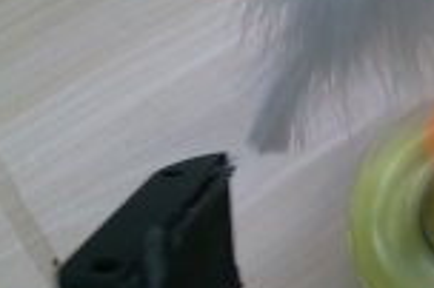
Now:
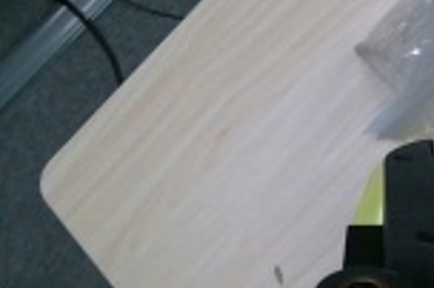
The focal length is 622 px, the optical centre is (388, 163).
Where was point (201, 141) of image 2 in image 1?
out of view
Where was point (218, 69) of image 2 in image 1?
out of view
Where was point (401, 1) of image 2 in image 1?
out of view
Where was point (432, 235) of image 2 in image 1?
on the gripper
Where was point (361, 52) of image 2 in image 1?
out of view
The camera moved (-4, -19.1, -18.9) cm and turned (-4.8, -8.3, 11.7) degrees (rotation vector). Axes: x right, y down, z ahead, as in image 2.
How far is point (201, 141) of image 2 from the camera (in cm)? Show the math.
Match in image 1: out of view, so can't triangulate
Depth by eye ~ 51.6 cm
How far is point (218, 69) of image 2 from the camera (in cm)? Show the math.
Match in image 1: out of view, so can't triangulate
Depth by eye ~ 52.3 cm
